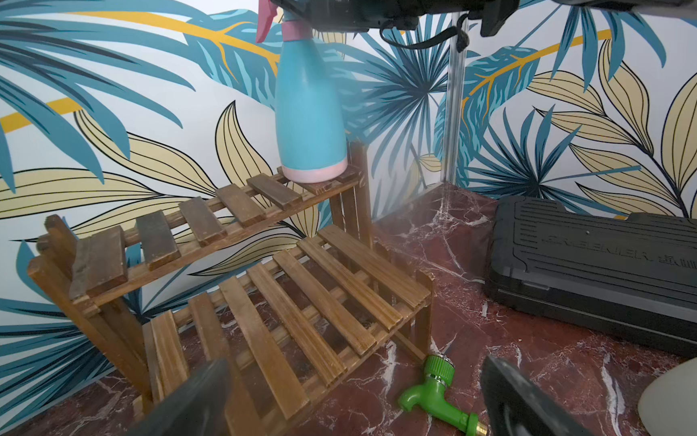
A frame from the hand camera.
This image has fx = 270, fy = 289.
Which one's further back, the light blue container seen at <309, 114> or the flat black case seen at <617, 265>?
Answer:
the flat black case
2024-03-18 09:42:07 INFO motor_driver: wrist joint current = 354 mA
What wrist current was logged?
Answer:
354 mA
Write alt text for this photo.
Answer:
A wooden slatted rack on a marbled surface in front of leaf-patterned walls.
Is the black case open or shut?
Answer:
The black case is shut.
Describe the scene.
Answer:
A small two-tier wooden slatted rack stands on a dark red marble-patterned surface, with a light blue bottle on its upper tier. A green tap and a black hard case lie nearby, and part of a pale rounded object shows at the right edge. The walls behind are covered in a tropical leaf pattern in blue, cream and yellow.
